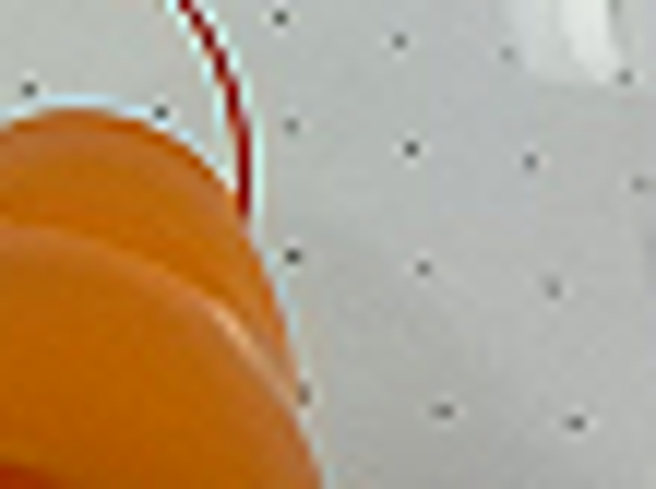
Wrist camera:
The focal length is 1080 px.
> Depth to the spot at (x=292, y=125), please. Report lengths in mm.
212 millimeters
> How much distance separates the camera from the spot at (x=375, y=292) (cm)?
20.6 centimeters
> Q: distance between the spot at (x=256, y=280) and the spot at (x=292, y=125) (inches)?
2.3 inches
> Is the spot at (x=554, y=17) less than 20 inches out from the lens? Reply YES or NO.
YES
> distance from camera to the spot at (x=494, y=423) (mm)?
205 millimeters
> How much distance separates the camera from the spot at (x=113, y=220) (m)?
0.137 meters
